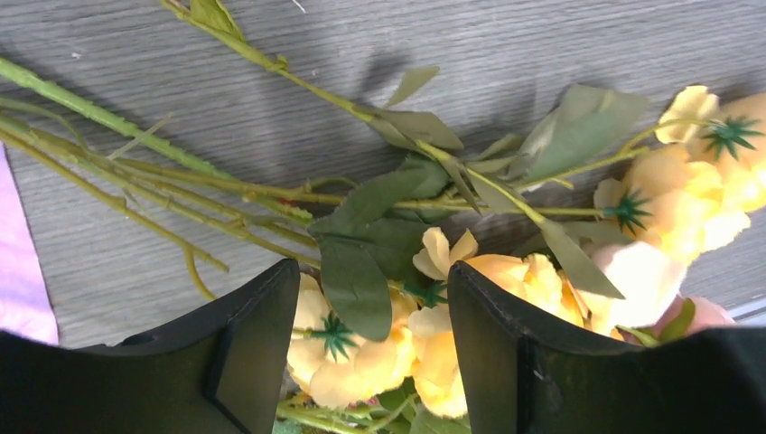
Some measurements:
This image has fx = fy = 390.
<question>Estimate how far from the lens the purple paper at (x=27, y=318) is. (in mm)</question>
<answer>about 150 millimetres</answer>
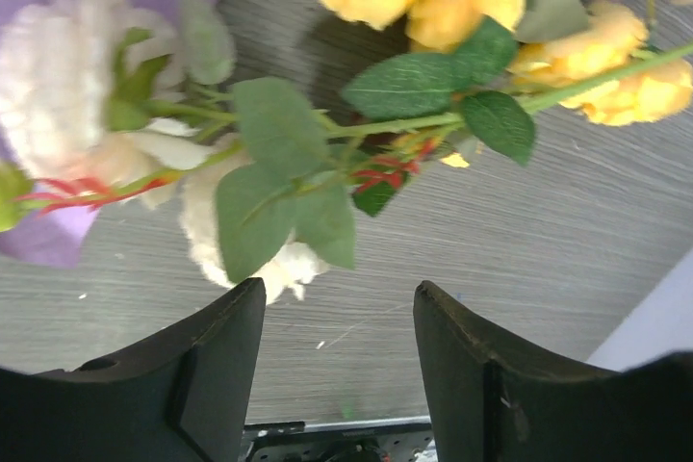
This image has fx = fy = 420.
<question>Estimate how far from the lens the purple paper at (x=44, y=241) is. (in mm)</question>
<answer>about 188 millimetres</answer>
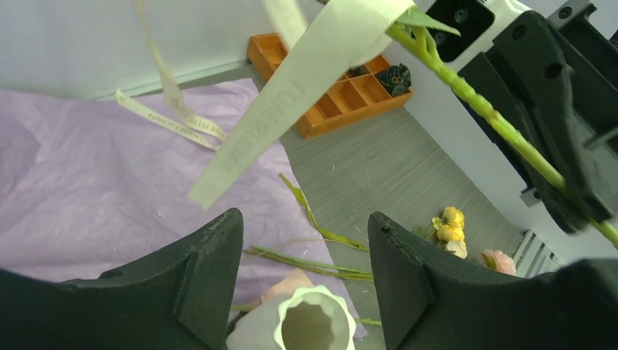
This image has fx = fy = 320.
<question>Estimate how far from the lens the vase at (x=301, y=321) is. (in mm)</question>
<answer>about 291 millimetres</answer>
